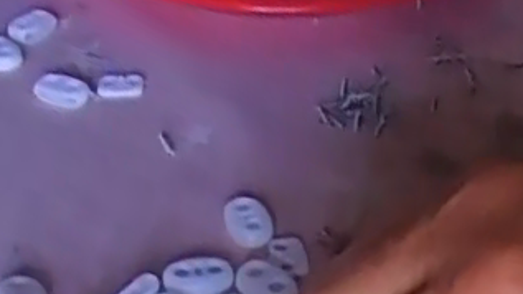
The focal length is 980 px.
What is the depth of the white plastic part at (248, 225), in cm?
34.2
